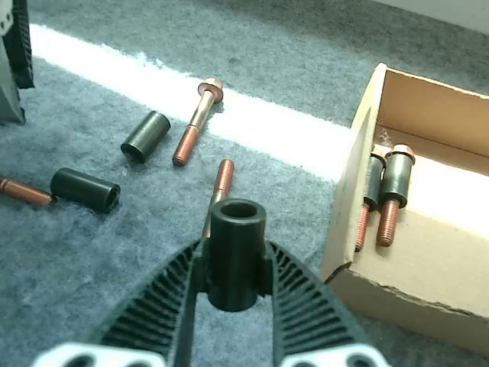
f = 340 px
the held sleeve seen at (235,230) span across (inches): 0.7
the held sleeve seen at (235,230) overall length (inches): 1.5
